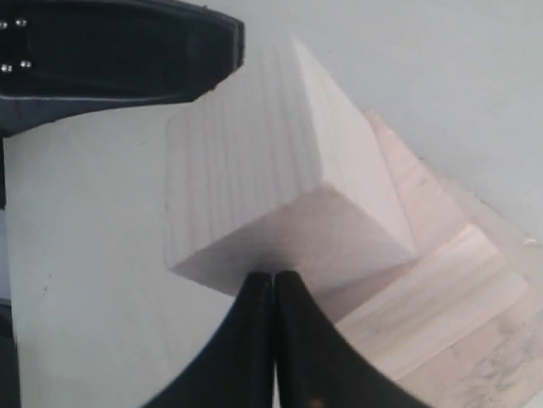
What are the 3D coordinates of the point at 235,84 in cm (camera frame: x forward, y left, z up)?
(12.9, 1.0, 3.4)

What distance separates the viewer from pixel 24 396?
1.573 feet

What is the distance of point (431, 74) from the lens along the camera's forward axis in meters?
0.325

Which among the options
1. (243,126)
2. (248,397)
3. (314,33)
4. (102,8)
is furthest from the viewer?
(314,33)

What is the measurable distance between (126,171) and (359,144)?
18.25 inches

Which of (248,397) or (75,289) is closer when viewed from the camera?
(248,397)

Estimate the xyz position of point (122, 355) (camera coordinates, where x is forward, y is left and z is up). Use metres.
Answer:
(0.409, 0.128, -0.130)

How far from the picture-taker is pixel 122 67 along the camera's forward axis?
0.531 feet

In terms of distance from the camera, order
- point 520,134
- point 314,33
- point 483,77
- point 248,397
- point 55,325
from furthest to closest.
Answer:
point 55,325, point 314,33, point 483,77, point 520,134, point 248,397

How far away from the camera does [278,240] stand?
0.372 ft

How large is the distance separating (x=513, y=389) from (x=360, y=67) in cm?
25.7

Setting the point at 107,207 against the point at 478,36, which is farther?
the point at 107,207

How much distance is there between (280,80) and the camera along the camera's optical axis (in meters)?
0.116

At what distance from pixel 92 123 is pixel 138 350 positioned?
0.399 m

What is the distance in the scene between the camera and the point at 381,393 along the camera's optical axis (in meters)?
0.068

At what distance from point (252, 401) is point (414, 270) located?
0.077 metres

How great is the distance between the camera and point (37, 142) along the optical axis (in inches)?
31.49

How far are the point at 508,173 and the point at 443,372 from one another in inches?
5.58

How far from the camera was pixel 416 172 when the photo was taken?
0.141 metres

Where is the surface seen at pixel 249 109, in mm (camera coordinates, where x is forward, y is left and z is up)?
(120, 6, 25)

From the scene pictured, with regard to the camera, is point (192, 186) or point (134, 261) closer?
point (192, 186)

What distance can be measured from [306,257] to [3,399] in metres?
0.479

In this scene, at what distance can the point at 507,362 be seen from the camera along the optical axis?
0.574 feet
